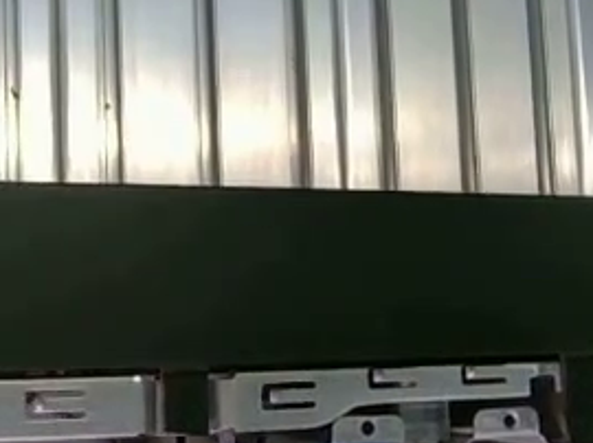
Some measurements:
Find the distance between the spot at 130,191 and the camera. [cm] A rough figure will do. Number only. 17
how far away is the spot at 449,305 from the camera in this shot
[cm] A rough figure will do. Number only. 19
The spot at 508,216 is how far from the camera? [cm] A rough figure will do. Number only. 19
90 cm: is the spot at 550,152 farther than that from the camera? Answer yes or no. No.
